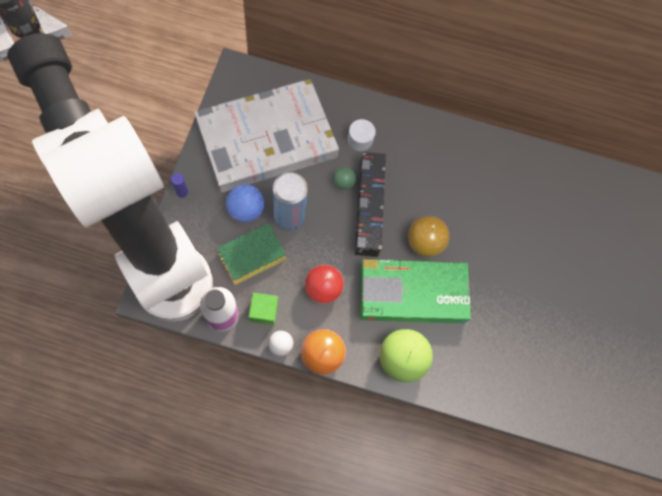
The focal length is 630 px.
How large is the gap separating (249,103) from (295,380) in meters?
0.797

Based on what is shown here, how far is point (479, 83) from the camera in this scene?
1.306m

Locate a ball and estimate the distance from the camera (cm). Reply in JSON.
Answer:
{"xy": [280, 343], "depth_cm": 98.5}

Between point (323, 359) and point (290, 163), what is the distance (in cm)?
35.0

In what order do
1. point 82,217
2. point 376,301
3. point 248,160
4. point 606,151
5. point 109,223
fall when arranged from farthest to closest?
point 606,151 > point 248,160 > point 376,301 > point 109,223 > point 82,217

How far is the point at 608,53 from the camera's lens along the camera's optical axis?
1128 millimetres

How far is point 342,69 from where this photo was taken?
1.394 m

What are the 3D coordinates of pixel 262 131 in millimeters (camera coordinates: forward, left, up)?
(1105, 121, 207)

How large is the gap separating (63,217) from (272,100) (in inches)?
35.12

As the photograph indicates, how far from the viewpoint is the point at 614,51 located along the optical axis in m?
1.119

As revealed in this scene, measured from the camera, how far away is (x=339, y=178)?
108.5 cm

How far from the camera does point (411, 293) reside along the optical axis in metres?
1.027

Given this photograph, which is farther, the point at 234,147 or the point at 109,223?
the point at 234,147

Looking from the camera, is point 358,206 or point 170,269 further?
point 358,206

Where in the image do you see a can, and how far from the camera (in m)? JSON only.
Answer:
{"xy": [290, 201], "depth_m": 0.960}

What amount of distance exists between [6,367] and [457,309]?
1200 millimetres

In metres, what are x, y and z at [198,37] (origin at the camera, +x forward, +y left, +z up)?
(1.933, 0.412, 0.653)

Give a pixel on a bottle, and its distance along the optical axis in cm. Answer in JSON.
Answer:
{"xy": [219, 309], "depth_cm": 92.2}

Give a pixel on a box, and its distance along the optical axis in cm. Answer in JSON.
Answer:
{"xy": [415, 291], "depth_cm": 102.9}

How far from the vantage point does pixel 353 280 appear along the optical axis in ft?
3.501

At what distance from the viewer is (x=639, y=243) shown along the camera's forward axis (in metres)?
1.129
